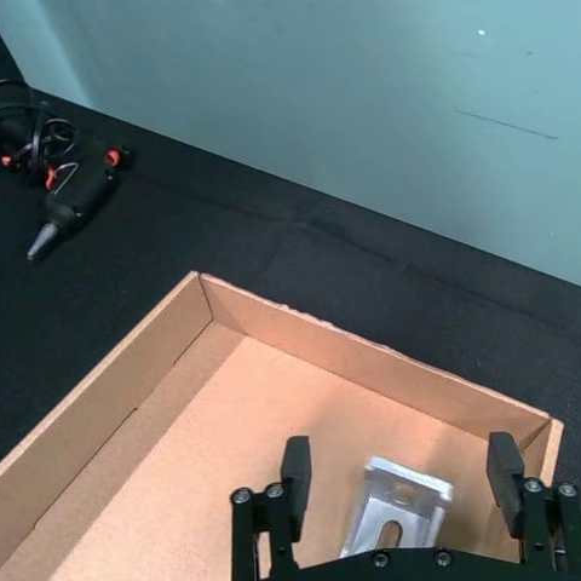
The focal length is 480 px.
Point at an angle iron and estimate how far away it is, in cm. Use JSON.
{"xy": [395, 515], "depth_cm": 21.0}
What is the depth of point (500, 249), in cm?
66.6
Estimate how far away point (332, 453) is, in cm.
23.6
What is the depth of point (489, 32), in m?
0.483
